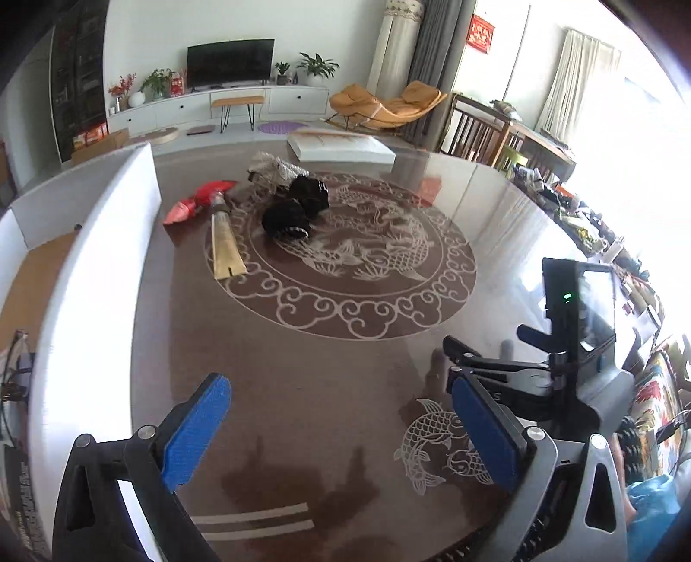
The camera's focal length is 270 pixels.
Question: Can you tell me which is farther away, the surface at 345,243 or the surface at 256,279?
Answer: surface at 345,243

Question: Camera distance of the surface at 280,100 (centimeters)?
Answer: 212

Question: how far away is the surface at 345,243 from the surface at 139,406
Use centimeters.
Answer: 27

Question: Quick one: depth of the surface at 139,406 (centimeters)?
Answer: 15

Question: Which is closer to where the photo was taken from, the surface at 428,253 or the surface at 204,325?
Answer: surface at 204,325

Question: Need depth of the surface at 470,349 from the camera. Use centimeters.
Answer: 20

